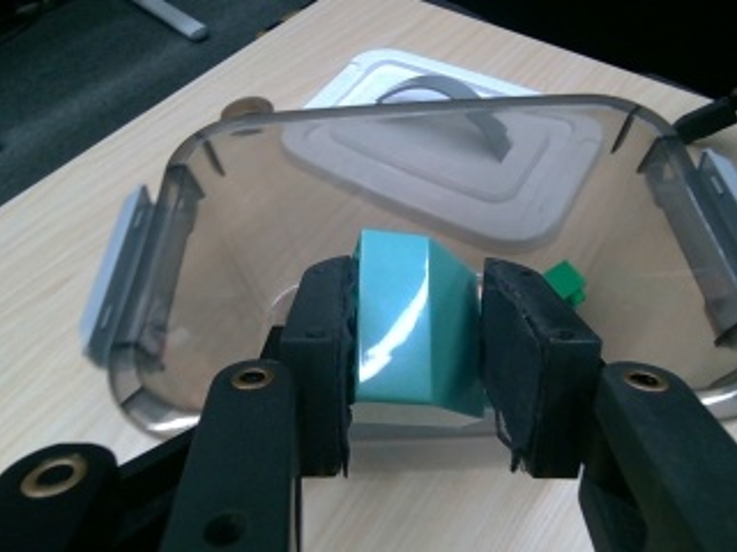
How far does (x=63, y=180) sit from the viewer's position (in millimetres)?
431

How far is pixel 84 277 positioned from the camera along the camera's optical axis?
14.48 inches

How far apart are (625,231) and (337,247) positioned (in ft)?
0.569

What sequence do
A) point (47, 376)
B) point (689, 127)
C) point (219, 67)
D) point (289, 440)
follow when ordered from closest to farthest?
point (289, 440) < point (47, 376) < point (689, 127) < point (219, 67)

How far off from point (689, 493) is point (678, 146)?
22.1cm

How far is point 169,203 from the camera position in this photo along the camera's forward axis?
0.749 feet

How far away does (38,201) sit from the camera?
0.418m

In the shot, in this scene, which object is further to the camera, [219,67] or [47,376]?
[219,67]

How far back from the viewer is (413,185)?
290mm

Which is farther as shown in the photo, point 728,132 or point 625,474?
point 728,132

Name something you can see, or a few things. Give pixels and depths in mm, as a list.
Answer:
- teal block (411, 330): 92 mm

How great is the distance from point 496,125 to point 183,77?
5.285 feet

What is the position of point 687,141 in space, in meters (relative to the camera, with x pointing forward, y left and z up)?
(0.396, -0.256, 0.108)

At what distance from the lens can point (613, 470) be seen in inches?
2.64

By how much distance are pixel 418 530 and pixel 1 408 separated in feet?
0.875

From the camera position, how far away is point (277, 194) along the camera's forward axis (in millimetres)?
287

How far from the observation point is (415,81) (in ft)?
1.386

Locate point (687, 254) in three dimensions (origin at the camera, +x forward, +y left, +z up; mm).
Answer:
(209, -136, 9)
